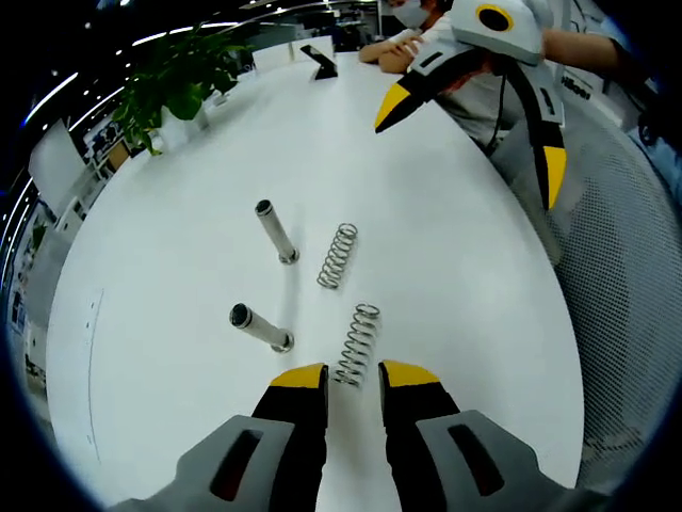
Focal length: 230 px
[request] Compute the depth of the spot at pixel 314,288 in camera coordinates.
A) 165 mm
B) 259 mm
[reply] A)
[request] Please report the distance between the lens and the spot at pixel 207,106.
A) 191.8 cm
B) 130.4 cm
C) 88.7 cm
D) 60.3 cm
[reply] D)
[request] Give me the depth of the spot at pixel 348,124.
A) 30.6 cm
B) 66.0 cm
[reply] A)
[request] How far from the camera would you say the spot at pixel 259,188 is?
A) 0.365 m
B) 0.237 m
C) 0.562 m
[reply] B)
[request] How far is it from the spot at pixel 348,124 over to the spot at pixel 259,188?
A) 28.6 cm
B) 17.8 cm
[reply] B)
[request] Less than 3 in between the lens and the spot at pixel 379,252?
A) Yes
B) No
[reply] B)
